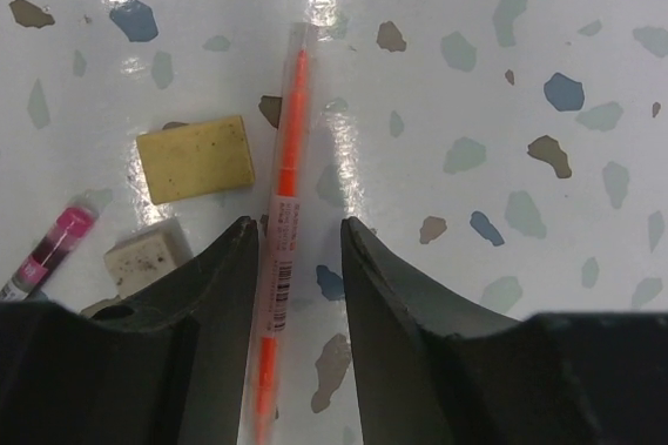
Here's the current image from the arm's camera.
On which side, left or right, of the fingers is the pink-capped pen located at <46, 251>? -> left
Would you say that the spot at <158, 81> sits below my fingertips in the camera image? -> no
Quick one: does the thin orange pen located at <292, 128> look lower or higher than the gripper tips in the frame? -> higher
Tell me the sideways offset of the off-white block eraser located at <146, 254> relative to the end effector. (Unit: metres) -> left: 0.047 m
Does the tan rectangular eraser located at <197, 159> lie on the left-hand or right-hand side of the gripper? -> left
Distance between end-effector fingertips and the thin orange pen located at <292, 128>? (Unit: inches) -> 1.2 in
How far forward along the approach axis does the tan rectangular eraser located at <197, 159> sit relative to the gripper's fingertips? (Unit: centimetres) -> 1.0 cm
